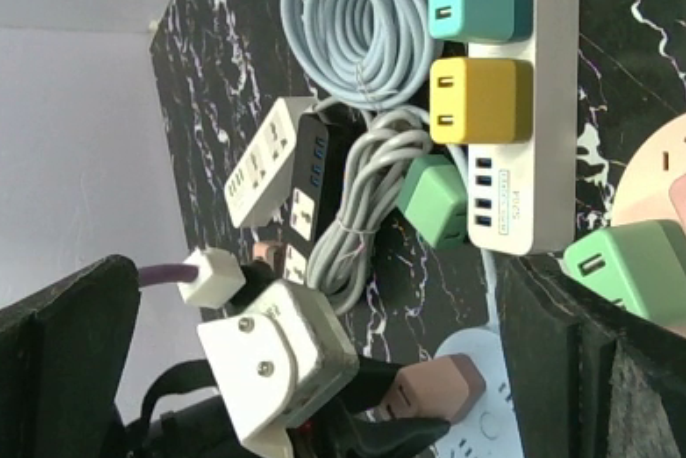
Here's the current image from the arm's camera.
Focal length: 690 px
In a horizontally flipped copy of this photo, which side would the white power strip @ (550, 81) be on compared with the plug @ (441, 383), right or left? left
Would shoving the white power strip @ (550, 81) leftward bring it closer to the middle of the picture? yes
